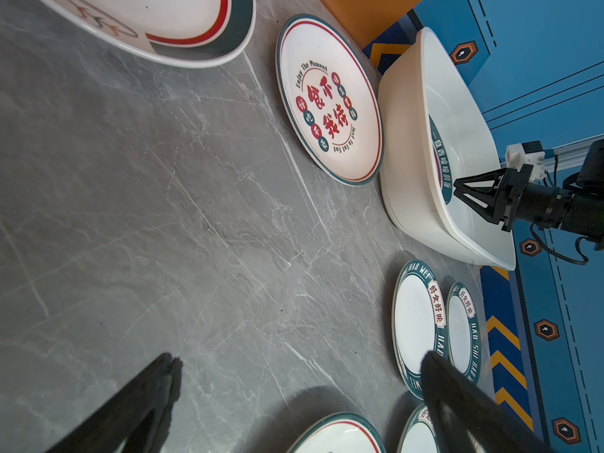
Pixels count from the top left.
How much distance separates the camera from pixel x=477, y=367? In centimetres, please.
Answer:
Approx. 52.2 centimetres.
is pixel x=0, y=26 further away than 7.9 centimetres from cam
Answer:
Yes.
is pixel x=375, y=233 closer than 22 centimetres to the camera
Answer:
No.
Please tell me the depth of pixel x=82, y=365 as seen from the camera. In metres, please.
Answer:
Approx. 0.140 metres.
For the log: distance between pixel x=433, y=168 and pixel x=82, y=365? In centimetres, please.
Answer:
Approx. 35.5 centimetres.
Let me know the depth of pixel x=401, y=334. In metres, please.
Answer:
Approx. 0.363 metres.
